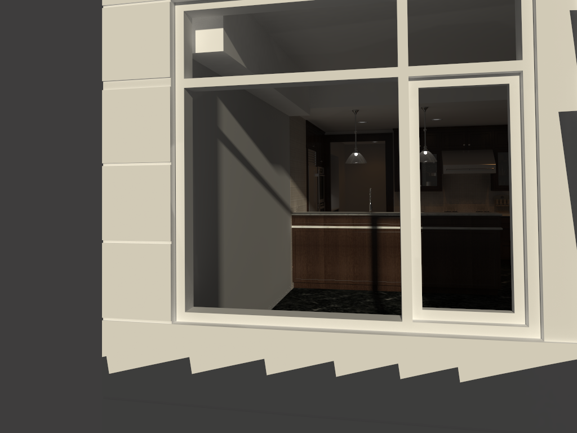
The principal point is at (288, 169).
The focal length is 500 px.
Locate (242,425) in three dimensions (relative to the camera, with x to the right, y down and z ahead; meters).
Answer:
(-0.30, 1.66, 3.21)

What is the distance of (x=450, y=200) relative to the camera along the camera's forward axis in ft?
32.5

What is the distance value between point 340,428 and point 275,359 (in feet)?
1.86

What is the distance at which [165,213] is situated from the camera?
3.36m

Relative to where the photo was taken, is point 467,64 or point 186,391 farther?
point 186,391

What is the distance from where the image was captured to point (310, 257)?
714cm

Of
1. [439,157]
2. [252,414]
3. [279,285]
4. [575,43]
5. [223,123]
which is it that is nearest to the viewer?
[575,43]

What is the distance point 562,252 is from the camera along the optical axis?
2.89 metres

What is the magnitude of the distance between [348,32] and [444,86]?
1.96m

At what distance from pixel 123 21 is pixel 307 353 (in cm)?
256

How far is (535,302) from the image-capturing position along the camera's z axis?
9.71 ft

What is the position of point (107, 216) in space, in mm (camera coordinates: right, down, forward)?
(-1254, 324, 3454)

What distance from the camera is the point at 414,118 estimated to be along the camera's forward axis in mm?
3188

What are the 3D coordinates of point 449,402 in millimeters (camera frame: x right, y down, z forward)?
(962, 1390, 2966)

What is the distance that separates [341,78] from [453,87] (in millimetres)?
712

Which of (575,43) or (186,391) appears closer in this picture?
(575,43)

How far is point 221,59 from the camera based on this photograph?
152 inches

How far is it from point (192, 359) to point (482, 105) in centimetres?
544

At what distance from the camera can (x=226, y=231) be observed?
4529 millimetres

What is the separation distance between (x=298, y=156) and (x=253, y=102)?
95.6 inches

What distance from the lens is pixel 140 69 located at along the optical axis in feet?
11.2

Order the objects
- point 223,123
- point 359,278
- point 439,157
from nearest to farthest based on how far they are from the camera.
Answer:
point 223,123
point 359,278
point 439,157
